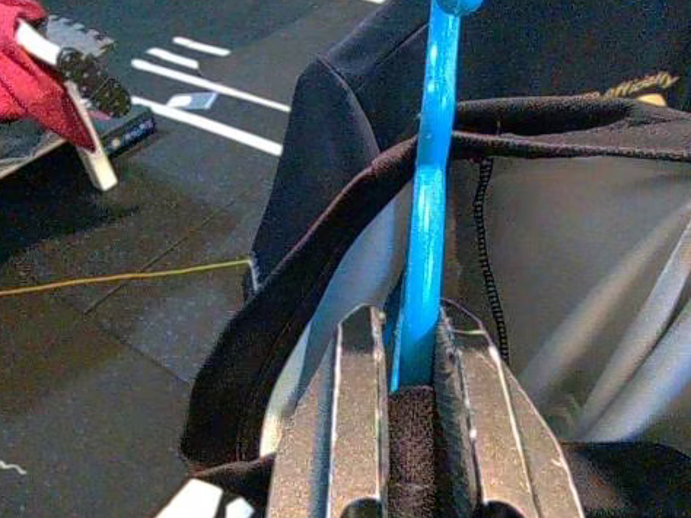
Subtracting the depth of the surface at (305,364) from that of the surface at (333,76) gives 7.4 inches.
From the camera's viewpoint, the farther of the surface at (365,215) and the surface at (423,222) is the surface at (365,215).
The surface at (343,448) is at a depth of 2.7 inches.
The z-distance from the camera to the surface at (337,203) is 5.8 inches.
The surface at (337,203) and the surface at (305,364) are 1.8 inches apart.
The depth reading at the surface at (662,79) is 18.2 inches.
